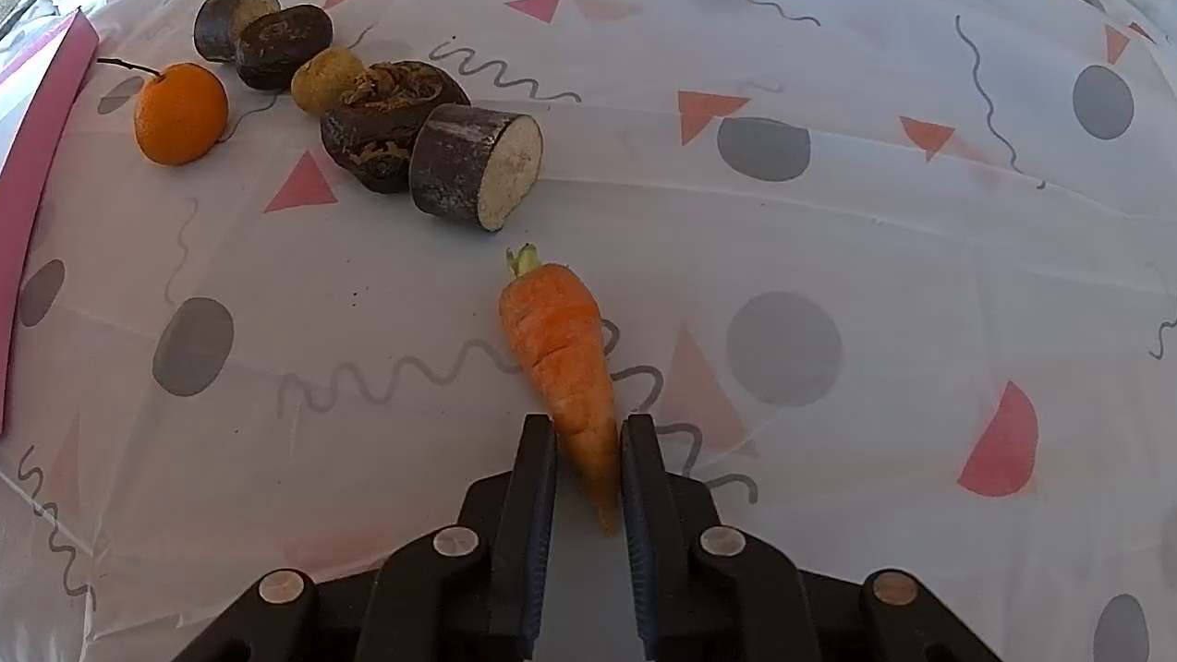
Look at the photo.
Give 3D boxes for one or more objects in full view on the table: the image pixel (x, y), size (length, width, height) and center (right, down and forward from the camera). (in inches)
dark brown wrinkled vegetable: [470, 165], [1.1, 1.1, 1.1], [-1.2, -1.6, 5.7] in

